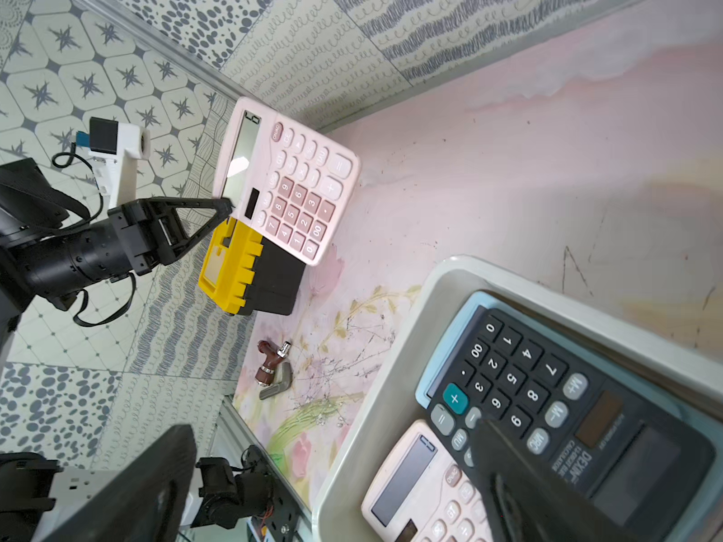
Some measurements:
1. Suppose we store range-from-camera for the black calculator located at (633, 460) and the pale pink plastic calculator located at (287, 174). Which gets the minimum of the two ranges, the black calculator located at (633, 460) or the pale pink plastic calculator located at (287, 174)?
The black calculator.
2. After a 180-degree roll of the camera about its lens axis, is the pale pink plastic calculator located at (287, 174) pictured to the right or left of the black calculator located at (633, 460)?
Right.
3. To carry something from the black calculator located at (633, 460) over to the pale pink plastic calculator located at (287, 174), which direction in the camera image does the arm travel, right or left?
Left.
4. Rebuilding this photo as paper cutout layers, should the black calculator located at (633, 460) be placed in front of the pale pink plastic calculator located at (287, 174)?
Yes.
